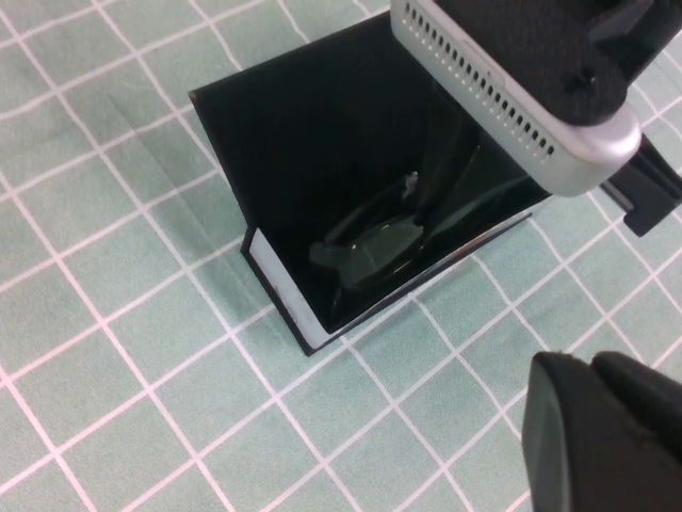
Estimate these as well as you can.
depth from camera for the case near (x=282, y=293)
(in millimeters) 322
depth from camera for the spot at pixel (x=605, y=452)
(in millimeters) 76
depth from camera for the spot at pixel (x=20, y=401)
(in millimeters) 285
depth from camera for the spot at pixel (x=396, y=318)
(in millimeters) 349
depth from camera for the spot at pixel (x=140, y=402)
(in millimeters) 298
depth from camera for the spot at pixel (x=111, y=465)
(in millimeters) 285
